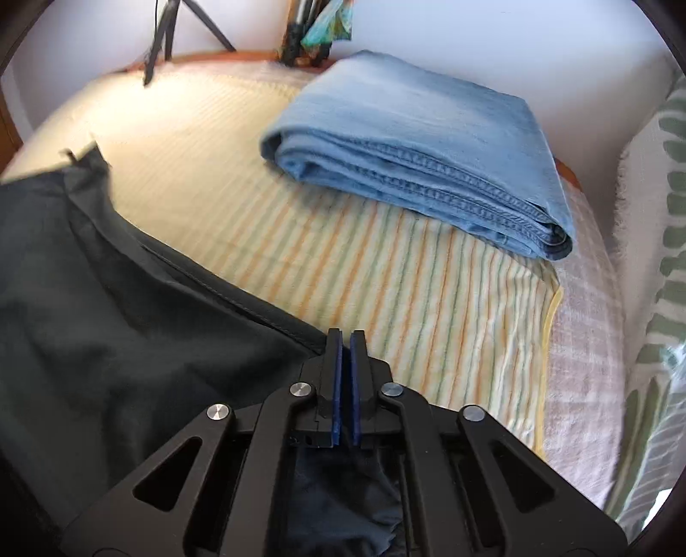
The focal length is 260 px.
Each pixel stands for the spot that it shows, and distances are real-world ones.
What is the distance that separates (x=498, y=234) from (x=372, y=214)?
9.9 cm

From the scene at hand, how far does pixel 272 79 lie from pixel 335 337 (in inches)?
12.54

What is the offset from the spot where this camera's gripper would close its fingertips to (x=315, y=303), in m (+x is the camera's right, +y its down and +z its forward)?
(-0.018, -0.019, 0.018)

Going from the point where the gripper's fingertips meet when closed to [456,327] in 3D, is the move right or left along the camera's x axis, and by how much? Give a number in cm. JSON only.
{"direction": "right", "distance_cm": 6.7}

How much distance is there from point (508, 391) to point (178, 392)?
194mm

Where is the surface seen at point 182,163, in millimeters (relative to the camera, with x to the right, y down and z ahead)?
(-137, -91, 178)

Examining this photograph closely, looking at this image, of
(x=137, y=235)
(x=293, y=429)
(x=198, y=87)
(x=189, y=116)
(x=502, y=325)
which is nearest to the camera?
(x=293, y=429)

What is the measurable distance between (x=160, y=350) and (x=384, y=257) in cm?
14.1

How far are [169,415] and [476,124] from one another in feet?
1.011

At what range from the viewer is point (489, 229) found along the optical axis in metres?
0.179

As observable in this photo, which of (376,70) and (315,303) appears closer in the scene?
(315,303)

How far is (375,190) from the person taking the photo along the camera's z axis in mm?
175

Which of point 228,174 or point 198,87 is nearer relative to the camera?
point 228,174

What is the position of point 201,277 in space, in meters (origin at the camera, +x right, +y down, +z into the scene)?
(-0.078, 0.003, 0.129)

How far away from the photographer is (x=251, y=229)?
0.528 feet

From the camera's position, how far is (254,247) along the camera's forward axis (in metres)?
0.156

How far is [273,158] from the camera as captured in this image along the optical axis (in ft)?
0.607

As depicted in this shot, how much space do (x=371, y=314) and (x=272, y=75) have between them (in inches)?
12.59

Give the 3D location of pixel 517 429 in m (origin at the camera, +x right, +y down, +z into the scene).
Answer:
(0.115, 0.107, 0.130)

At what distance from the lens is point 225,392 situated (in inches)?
4.18

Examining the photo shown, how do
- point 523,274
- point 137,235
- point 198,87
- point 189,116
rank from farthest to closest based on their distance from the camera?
point 198,87 → point 189,116 → point 523,274 → point 137,235

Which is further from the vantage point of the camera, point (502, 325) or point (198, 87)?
point (198, 87)

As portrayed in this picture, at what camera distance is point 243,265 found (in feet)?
0.490

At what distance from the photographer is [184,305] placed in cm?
11.9

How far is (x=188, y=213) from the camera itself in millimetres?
159

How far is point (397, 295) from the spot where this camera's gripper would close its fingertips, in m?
0.045

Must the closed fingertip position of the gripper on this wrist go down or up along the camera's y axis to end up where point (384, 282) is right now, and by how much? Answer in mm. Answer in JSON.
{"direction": "up", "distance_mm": 30}
